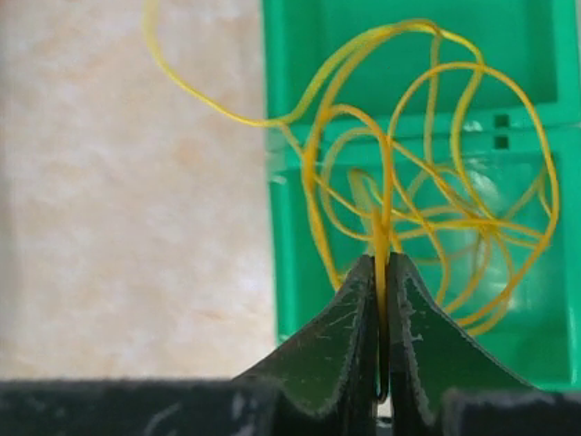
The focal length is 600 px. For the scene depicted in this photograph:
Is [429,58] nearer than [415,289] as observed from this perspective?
No

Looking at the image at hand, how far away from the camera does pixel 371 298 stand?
11.2 centimetres

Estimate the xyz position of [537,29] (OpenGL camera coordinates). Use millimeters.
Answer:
(137, 105, -310)

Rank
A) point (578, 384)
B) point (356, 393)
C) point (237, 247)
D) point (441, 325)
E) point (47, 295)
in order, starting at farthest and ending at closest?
1. point (47, 295)
2. point (237, 247)
3. point (578, 384)
4. point (441, 325)
5. point (356, 393)

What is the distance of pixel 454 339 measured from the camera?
90 millimetres

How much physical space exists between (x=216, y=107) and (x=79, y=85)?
0.398 ft

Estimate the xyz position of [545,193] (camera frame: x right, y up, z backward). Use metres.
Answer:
(0.137, 0.013, -0.304)

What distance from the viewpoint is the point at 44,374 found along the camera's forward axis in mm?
498

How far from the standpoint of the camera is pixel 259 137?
0.401 meters

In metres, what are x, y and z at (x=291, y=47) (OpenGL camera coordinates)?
(0.001, 0.097, -0.341)

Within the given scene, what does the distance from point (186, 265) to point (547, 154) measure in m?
0.268

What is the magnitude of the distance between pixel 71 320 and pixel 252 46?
0.806 feet

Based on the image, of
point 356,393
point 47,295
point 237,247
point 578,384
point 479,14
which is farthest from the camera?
point 47,295

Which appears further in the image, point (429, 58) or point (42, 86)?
point (42, 86)

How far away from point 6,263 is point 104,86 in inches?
6.42

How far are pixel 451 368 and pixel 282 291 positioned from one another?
0.891 feet

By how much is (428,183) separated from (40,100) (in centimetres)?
31.7

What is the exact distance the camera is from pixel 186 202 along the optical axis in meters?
0.429

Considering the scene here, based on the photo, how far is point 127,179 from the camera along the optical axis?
45.2cm

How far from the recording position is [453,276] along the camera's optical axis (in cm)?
33.5

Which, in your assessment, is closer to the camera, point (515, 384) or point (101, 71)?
point (515, 384)

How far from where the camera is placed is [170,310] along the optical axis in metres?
0.440

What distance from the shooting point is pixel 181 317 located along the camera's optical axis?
1.431ft
